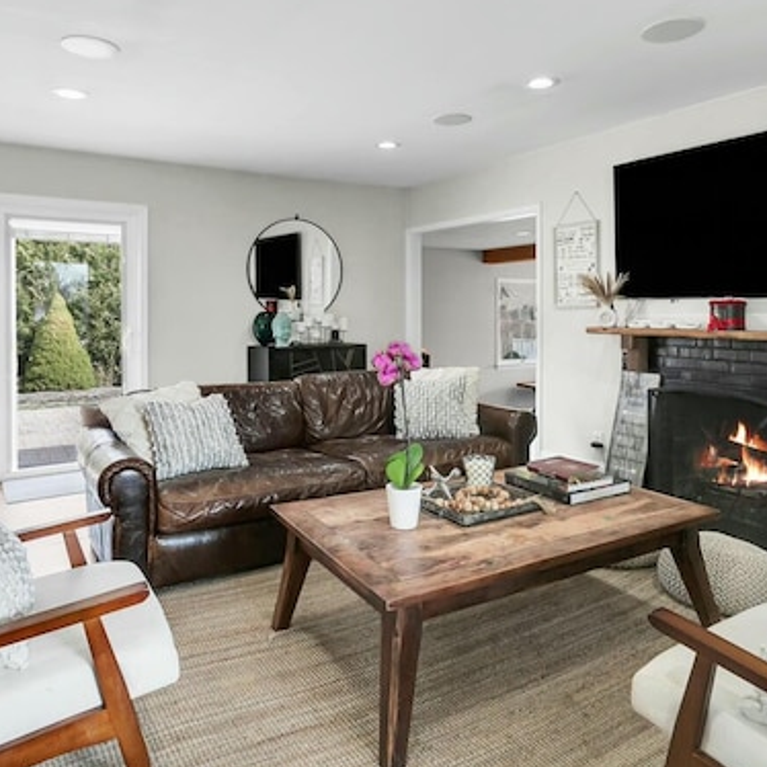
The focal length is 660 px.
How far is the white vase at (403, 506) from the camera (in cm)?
229.3
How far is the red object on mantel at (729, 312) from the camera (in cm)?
364.1
